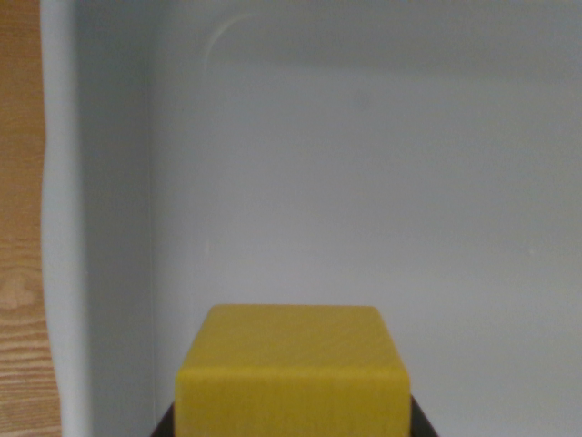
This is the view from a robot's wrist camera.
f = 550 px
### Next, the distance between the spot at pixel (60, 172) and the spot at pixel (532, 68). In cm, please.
31.0 cm

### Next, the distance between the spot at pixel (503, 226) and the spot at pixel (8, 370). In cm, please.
38.1 cm

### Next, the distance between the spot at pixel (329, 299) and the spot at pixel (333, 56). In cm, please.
17.2 cm

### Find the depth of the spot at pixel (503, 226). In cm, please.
39.9 cm

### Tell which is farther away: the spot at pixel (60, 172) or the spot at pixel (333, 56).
The spot at pixel (333, 56)

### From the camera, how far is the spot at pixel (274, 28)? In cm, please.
38.1 cm

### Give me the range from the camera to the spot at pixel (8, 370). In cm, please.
42.2 cm

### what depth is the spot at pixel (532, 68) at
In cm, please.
38.4 cm

